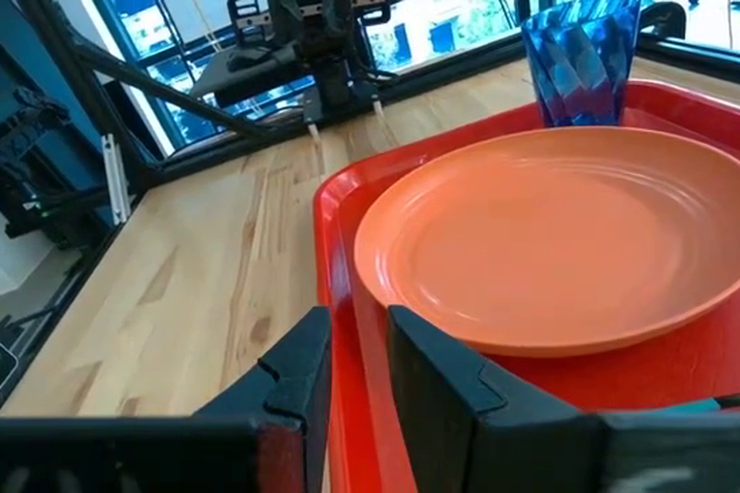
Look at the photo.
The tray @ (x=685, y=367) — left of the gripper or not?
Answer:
no
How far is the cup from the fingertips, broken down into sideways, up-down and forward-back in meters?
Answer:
0.199 to the right, 0.093 up, 0.298 forward
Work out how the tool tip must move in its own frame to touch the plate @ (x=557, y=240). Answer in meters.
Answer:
0.163 to the right, 0.054 down, 0.212 forward
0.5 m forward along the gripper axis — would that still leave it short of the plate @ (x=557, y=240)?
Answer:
no
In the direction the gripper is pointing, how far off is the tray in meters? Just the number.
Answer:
0.090
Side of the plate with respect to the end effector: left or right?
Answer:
right
